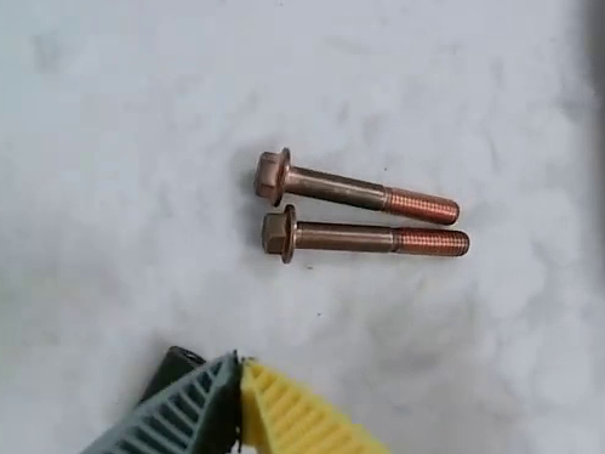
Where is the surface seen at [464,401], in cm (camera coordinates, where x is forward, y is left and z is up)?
(20.9, -6.1, -6.6)

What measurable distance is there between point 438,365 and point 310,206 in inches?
3.04

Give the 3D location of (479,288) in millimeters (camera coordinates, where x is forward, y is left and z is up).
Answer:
(212, -68, -24)

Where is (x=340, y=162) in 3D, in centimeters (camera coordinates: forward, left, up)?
(21.0, -1.4, 2.5)

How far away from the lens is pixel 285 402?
0.109 meters

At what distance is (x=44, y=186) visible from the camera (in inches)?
7.75

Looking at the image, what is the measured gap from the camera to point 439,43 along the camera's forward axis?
0.715 ft

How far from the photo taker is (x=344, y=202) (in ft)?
0.661

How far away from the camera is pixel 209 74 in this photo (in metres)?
0.207

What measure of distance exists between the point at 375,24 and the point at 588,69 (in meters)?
0.086

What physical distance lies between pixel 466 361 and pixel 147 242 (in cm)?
12.8

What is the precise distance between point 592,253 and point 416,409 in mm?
92

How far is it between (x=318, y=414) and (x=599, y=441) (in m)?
0.161

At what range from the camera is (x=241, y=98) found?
20.7 centimetres

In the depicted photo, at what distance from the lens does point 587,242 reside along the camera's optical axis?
218 mm

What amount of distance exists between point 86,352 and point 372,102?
142mm

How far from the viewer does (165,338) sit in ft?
0.648

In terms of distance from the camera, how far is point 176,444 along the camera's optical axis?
9.5cm
